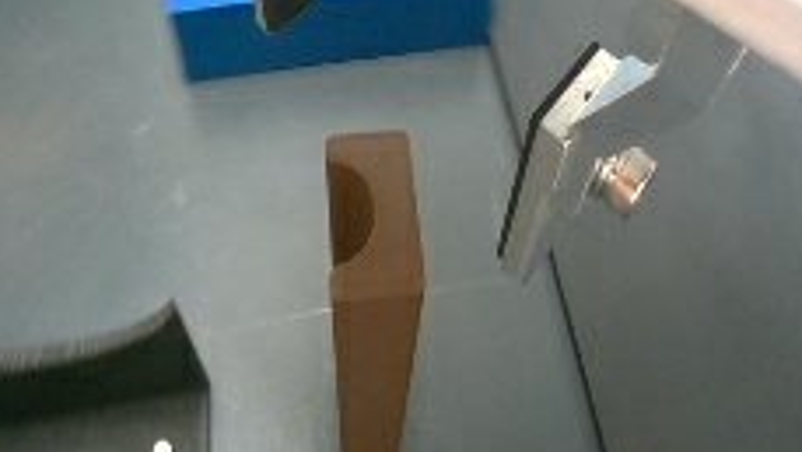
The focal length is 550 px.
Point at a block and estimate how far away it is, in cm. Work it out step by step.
Position in the image: (376, 243)
Endpoints: (334, 305), (422, 303)
Apparent size = sqrt((422 - 334)^2 + (305 - 303)^2) = 88 px
True size: about 2.7 cm
Distance = focal length * true size / apparent size = 550 * 2.7 / 88 = 16.9 cm
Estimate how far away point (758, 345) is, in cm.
24.3
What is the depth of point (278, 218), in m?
0.35
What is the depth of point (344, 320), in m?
0.17
